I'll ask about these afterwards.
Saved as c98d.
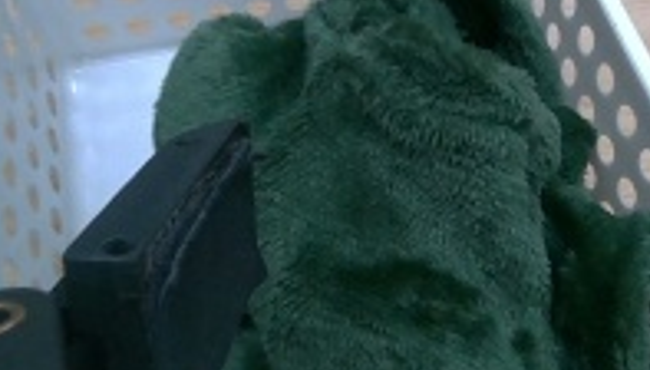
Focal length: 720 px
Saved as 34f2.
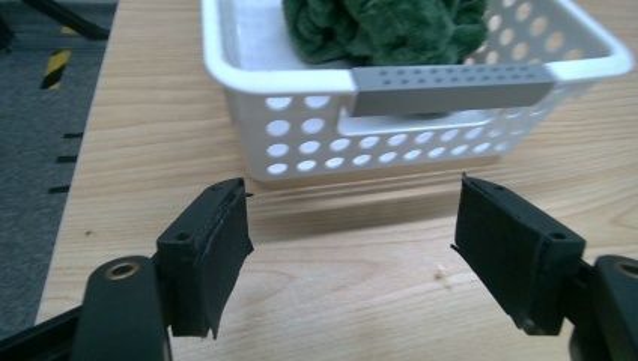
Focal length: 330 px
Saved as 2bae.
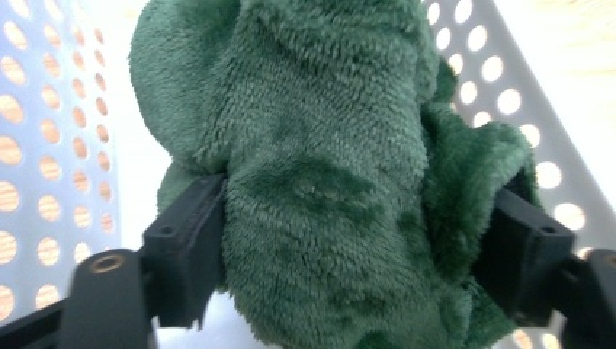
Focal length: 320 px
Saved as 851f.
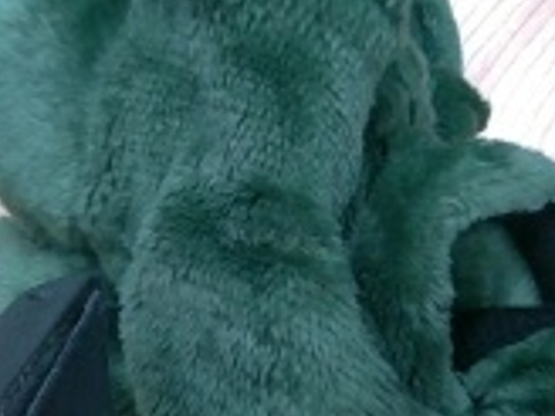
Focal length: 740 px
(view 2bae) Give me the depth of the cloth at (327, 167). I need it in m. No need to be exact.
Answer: 0.07 m
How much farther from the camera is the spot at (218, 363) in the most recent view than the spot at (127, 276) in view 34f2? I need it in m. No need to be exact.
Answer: 0.04 m
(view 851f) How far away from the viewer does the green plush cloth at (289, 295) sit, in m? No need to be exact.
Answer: 0.10 m
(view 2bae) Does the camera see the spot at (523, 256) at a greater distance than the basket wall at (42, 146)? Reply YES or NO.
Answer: NO
